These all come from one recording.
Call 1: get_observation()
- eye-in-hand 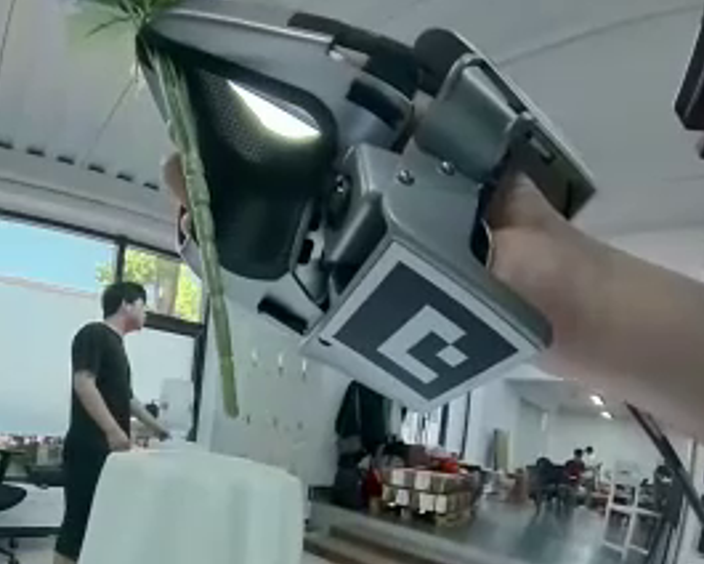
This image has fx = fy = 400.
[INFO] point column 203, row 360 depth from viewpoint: 3.5 meters
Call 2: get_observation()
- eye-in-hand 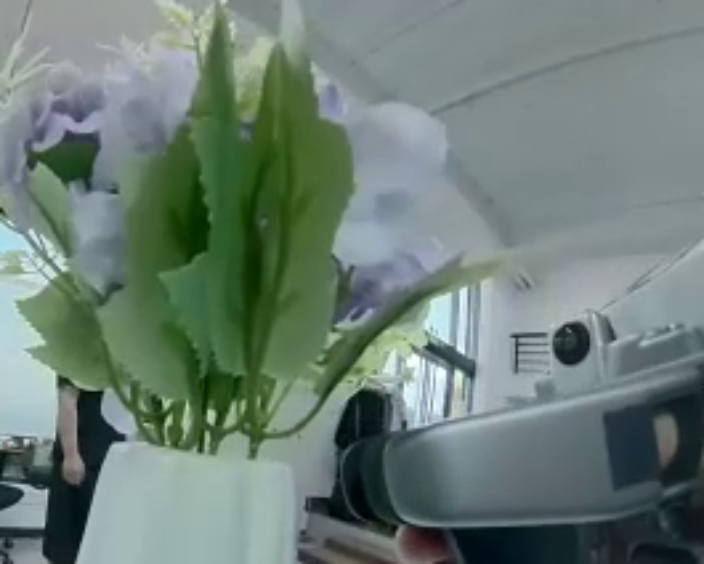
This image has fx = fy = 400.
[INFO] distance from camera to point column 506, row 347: 7.7 meters
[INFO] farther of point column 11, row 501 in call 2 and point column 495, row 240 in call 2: Point column 495, row 240 in call 2
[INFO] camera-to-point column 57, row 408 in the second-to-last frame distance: 2.4 meters
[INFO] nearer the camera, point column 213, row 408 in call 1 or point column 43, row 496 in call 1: Point column 43, row 496 in call 1
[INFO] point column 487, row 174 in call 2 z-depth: 3.0 meters
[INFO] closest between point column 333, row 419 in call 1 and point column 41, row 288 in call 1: Point column 41, row 288 in call 1
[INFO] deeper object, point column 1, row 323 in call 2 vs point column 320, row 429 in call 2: Point column 320, row 429 in call 2
